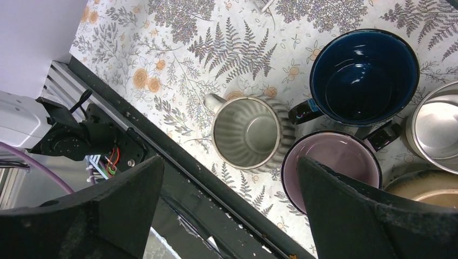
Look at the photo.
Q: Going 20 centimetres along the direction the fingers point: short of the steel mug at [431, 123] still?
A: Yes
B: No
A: B
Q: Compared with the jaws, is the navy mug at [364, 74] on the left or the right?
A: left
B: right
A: B
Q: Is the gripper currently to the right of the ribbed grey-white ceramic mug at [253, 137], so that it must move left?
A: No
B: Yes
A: A
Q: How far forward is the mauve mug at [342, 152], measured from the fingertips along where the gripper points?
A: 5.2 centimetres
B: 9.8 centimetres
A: A
